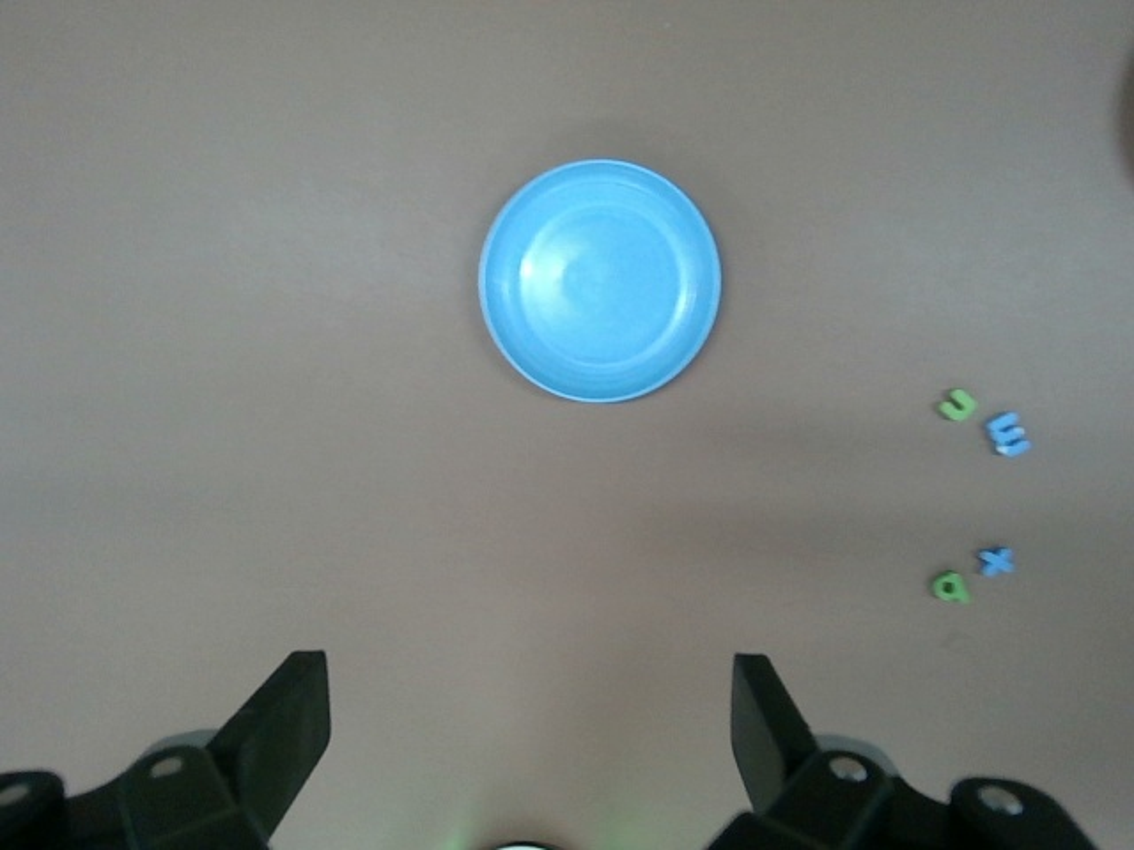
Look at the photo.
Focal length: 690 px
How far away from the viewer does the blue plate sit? 0.590 meters
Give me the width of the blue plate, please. 0.201 meters
